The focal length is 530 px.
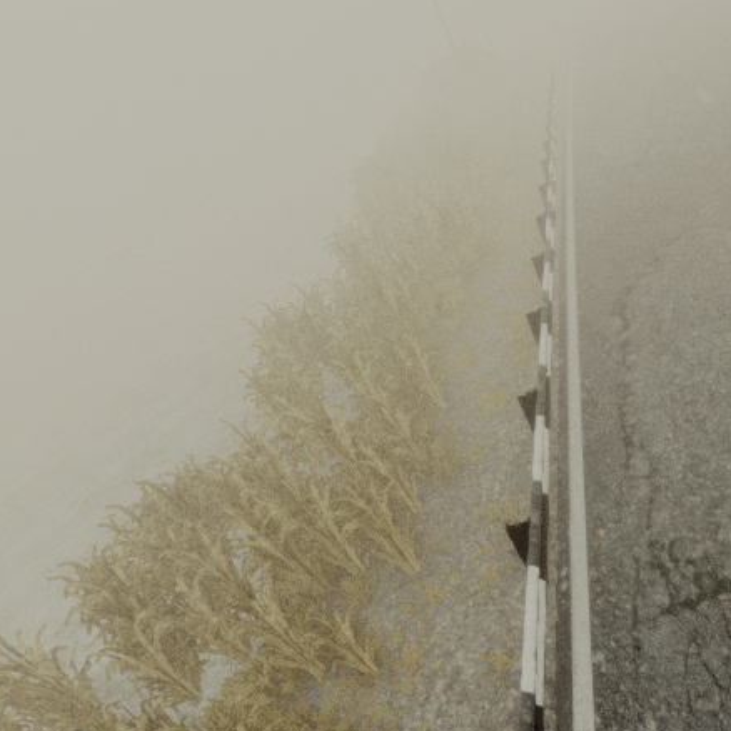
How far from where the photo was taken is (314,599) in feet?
22.2

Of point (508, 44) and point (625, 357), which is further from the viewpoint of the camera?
point (508, 44)

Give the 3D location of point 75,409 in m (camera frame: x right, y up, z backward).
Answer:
(-11.86, -1.88, -22.80)

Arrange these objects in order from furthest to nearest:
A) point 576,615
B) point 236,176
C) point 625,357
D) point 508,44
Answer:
point 236,176, point 508,44, point 625,357, point 576,615

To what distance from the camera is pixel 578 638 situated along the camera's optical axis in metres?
4.50

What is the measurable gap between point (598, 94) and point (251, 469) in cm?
2064

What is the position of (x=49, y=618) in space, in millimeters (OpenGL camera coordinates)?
(-5919, -4781, -10218)

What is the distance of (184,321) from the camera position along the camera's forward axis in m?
26.6

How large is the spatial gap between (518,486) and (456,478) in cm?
97

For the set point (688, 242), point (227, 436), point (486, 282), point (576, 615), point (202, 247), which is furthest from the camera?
point (202, 247)

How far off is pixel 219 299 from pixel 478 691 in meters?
24.2

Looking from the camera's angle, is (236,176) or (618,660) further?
(236,176)

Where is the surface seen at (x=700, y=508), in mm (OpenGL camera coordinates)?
(3206, -1365, -4839)

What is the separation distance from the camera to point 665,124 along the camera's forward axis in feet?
45.9

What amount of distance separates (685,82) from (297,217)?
77.7ft

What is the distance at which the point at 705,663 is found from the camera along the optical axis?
3809 millimetres

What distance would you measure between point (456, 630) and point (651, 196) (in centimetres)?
974

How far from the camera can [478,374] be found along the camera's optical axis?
29.9 ft

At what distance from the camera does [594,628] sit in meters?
4.49

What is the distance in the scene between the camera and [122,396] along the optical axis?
20.7 meters

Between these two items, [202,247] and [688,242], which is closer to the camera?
[688,242]

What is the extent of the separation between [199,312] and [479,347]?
1953cm
